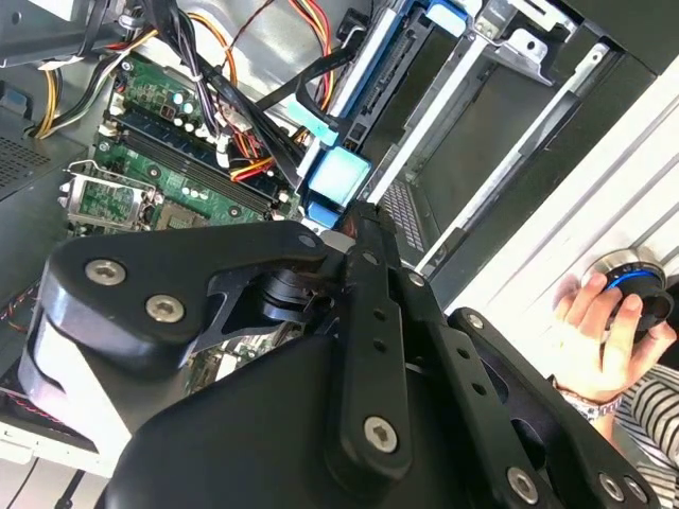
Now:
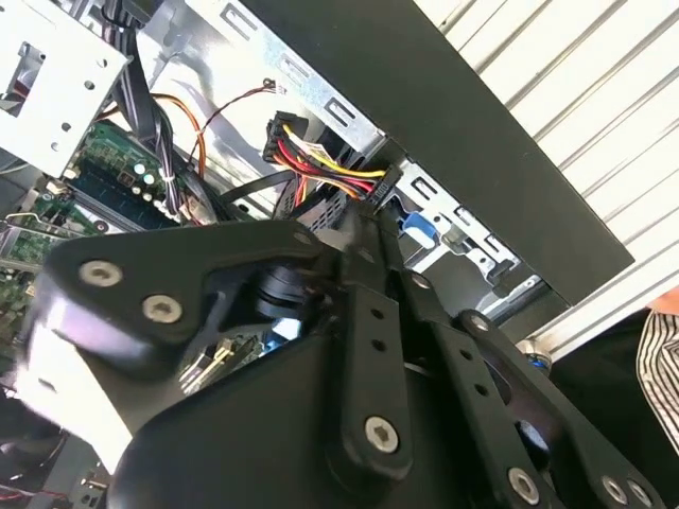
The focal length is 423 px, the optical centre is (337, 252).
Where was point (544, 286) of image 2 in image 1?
[615, 56]
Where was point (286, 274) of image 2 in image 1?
moved
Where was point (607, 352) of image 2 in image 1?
out of view
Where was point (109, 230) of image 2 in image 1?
[162, 174]
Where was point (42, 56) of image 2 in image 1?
out of view
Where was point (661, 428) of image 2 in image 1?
out of view
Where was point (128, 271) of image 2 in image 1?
on the gripper
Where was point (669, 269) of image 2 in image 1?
out of view
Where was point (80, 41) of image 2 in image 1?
out of view
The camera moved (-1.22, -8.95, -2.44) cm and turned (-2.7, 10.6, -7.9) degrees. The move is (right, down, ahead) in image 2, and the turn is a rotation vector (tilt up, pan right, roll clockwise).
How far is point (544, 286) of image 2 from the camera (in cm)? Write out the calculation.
Same point in image 1: (615, 56)
Lens distortion: small
Without the rotation = (615, 56) rotated by (2.7, -10.6, 7.9) degrees = (541, 85)
Shift in y = 85 - 286 = -201 px
Pixels from centre = 85 - 252 = -167 px
Depth = (focal length * move down - pixels from centre * move ahead) / shift = (423 * (-8.95) - (-167) * (-2.44)) / (-201) = (-3785.85 - 407.48) / (-201) = -4193.33 / (-201) = 20.9 cm
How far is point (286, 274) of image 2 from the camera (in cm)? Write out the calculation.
Same point in image 1: it moved, so can't triangulate
Estimated depth ~ 10.6 cm
